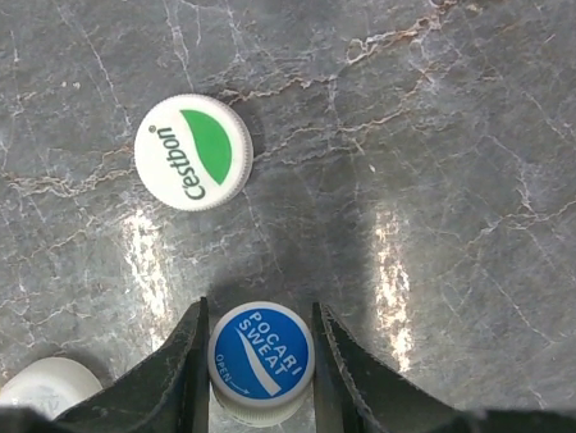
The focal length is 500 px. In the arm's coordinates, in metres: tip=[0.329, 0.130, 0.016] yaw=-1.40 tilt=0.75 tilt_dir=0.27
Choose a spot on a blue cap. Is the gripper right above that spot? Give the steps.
Blue cap: at (260, 351)
Going straight down, the gripper lands at: (266, 316)
Error right in the picture ~ 0.002 m
Error up in the picture ~ -0.001 m
Picture right, in the arm's axes = (cos(yaw), sin(yaw)) = (cos(-1.40), sin(-1.40)) = (0.170, -0.985)
Picture up, in the arm's axes = (-sin(yaw), cos(yaw)) = (0.985, 0.170)
Move = error right * picture right + error up * picture up = 0.002 * (0.170, -0.985) + (-0.001) * (0.985, 0.170) = (-0.001, -0.002) m
Goal = tip + move = (0.329, 0.130) + (-0.001, -0.002) = (0.328, 0.128) m
Length of the move = sqrt((-0.001)**2 + (-0.002)**2) = 0.002 m
Lined up (within 0.02 m)? 0.002 < 0.02, so yes
